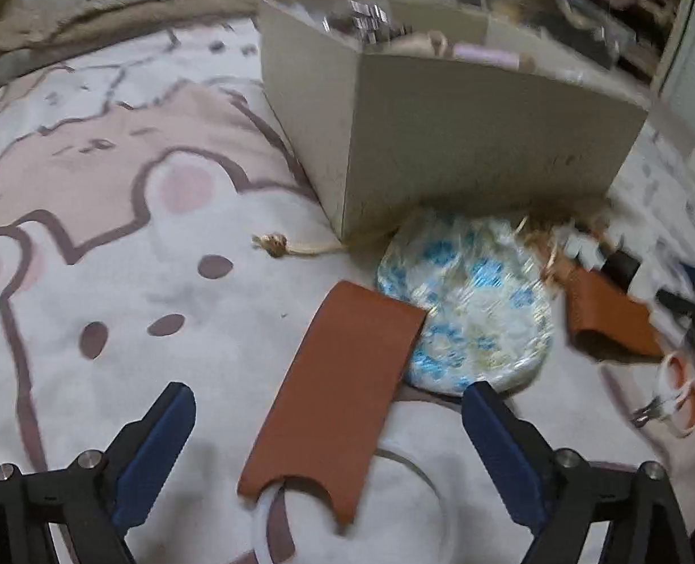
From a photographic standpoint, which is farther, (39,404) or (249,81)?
(249,81)

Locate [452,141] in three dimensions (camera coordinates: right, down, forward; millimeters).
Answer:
(56, -75, 169)

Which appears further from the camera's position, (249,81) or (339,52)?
(249,81)

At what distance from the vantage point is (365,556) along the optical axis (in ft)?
0.345

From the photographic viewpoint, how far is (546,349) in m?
0.162

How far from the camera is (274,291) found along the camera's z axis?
0.586 ft

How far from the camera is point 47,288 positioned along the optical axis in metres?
0.152

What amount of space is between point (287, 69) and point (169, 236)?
0.481 ft

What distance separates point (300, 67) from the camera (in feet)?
0.611

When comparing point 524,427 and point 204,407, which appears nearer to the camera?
point 524,427

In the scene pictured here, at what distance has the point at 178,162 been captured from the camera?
24.2cm

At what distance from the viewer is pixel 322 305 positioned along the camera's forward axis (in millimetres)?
157

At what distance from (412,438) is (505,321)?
81mm

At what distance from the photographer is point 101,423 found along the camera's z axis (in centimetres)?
11.7

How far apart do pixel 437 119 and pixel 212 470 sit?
18.8cm

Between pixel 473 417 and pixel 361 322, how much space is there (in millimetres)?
66

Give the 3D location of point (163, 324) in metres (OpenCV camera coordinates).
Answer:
(-0.092, 0.021, 0.157)
